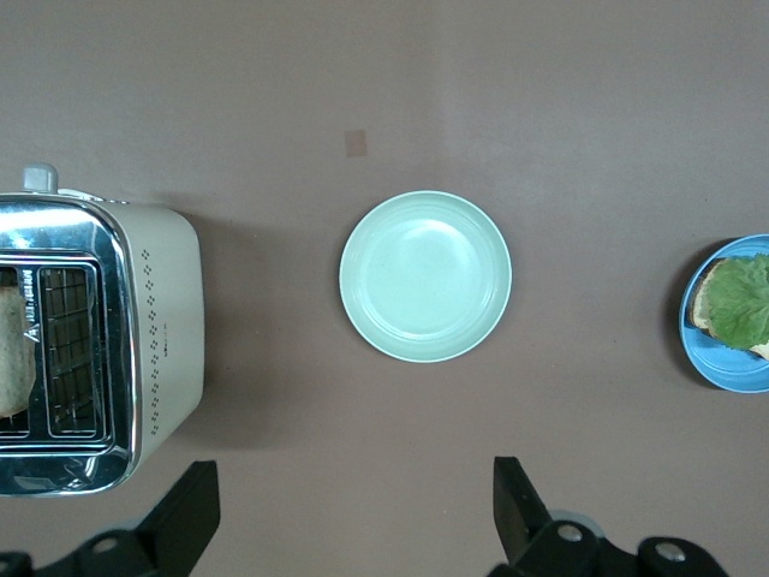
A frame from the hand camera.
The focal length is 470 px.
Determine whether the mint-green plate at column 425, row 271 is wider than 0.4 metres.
no
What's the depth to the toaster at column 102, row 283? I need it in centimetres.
36 centimetres
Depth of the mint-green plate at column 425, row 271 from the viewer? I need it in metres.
0.55 metres
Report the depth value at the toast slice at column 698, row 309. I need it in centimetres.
56 centimetres
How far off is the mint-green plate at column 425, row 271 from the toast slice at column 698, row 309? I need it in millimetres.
337 millimetres
